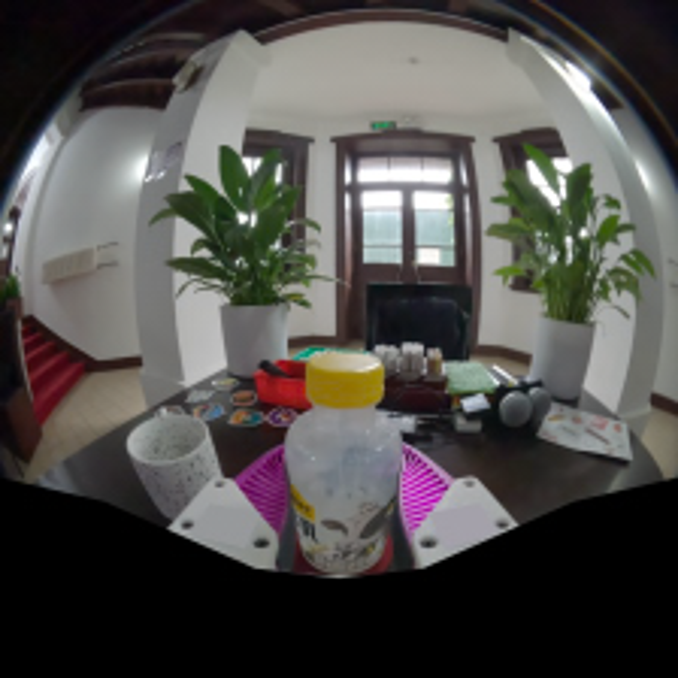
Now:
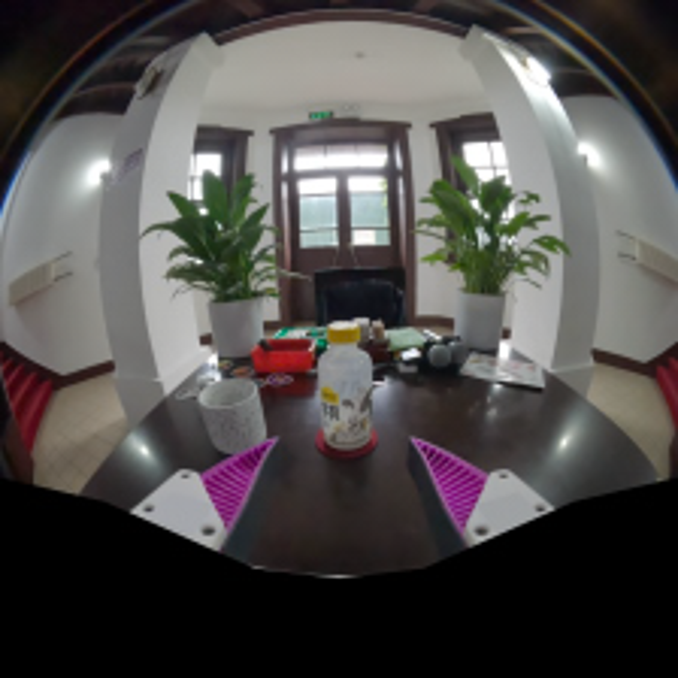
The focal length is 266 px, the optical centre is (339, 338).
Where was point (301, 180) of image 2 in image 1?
[364, 192]
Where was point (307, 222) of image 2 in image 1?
[370, 237]
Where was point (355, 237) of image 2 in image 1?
[420, 255]
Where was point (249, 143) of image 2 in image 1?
[310, 151]
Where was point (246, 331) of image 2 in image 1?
[261, 345]
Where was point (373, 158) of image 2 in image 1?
[438, 173]
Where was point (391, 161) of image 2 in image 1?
[457, 177]
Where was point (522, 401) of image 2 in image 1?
[606, 481]
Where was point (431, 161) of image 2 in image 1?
[496, 178]
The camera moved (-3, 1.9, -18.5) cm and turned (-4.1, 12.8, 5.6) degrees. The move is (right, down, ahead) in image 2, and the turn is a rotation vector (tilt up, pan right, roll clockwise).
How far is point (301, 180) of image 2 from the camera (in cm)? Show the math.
Match in image 1: (364, 192)
Lens distortion: too large to triangulate
Depth by eye: about 328.8 cm
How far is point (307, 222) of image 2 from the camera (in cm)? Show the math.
Match in image 1: (370, 237)
Lens distortion: too large to triangulate
Depth by eye: about 350.2 cm
